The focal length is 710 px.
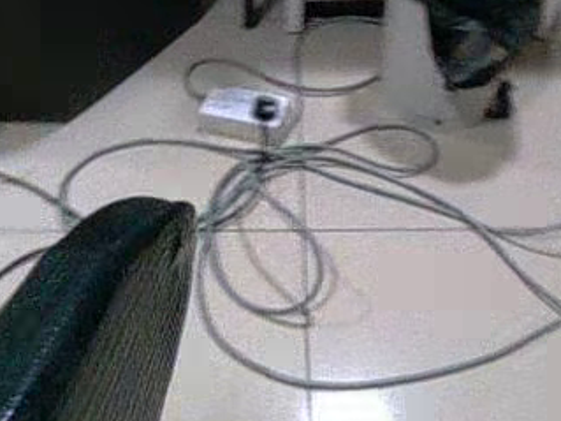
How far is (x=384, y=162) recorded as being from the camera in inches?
46.05

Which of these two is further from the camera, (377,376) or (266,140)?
(266,140)

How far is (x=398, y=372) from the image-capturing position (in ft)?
3.052

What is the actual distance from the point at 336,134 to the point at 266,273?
30.7 cm

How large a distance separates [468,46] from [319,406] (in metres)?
0.577

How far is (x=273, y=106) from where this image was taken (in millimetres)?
1207

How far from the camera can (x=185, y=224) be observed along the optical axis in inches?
4.14

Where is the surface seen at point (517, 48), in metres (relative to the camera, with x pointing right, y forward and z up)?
(0.372, 1.076, 0.254)

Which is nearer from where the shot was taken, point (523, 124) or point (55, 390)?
point (55, 390)

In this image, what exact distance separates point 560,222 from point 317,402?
0.481m

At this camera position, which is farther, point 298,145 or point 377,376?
point 298,145

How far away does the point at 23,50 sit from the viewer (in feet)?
3.682

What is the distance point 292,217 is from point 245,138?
189mm

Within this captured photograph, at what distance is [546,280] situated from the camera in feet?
3.337

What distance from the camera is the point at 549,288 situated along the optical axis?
3.307 feet

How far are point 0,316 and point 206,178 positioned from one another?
1.080 meters

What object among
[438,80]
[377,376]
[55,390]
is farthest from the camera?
[438,80]

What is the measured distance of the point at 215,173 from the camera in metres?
1.154

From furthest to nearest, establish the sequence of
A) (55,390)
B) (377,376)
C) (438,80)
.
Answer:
1. (438,80)
2. (377,376)
3. (55,390)

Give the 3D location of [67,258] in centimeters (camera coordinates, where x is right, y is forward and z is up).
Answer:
(-2.2, 7.8, -0.5)

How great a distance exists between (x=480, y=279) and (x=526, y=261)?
0.269 feet

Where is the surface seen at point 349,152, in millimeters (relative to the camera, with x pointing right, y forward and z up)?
(114, 1186, 97)

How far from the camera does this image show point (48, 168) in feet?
3.790
